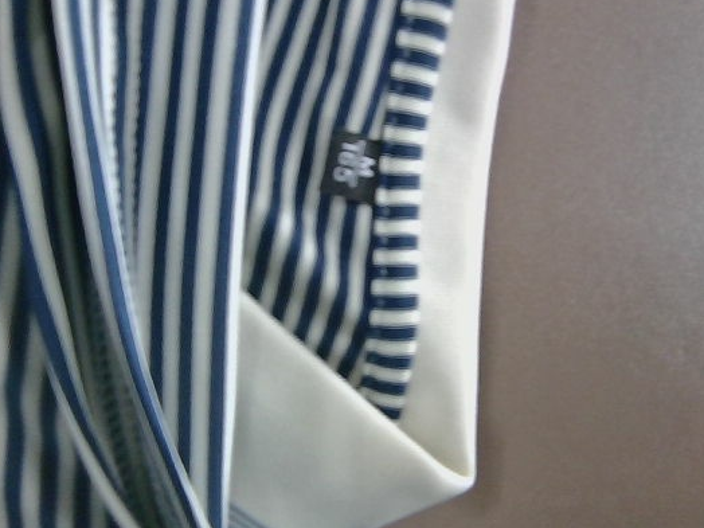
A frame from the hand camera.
If I drew a straight line from the small black size label at 356,165 to point 281,387, how long would it be (cm)? -> 5.0 centimeters
Does the camera see the small black size label at 356,165 at a greater distance than point 684,47? Yes or no? -> no
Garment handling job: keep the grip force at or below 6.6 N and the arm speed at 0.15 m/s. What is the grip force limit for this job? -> 6.6 N
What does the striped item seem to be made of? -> It seems to be made of soft fabric.
Need depth of point 668,434 from the camera. Give it in cm. -> 19.0 centimeters
Does point 566,140 appear deeper in the image than point 284,311? Yes or no? -> yes
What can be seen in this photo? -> A striped navy and white garment with cream fabric and a small black tag, lying on a plain brownish surface.
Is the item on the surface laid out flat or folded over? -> It is partly folded over, with layers bunched up on the left.
